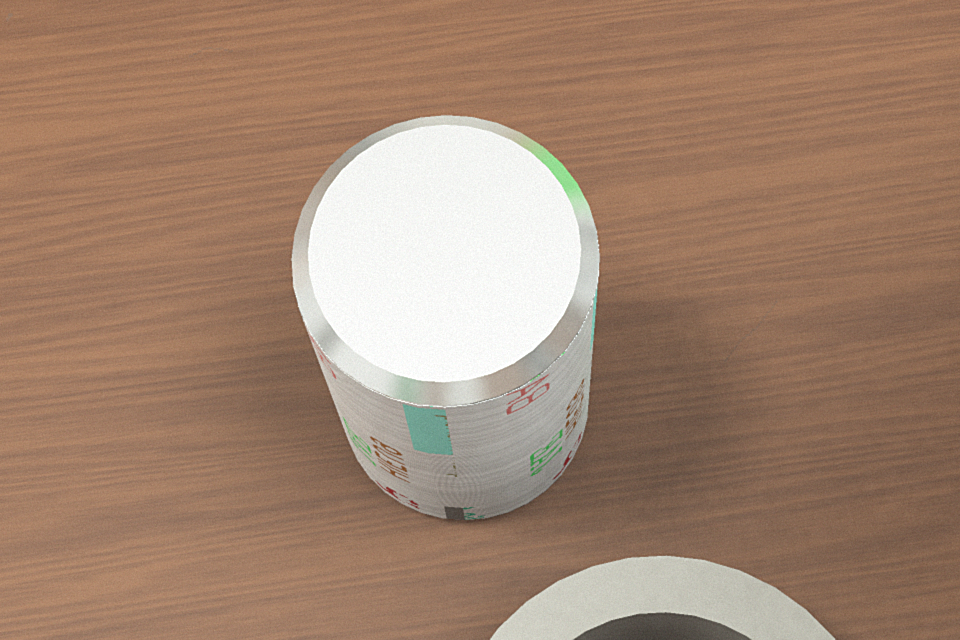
Operator: Tell me how far it is between pixel column 762, row 499 and the can near column 452, row 311.
Robot: It's about 14.5 centimeters.
Operator: i need the depth for the can near column 452, row 311
Robot: Depth: 42.0 centimeters.
Operator: Camera-to-pixel column 438, row 194 range?
Robot: 42.8 centimeters, roughly.
Operator: Work out how far pixel column 139, row 608 is from pixel column 460, row 315.
Robot: Best guess: 15.7 centimeters.
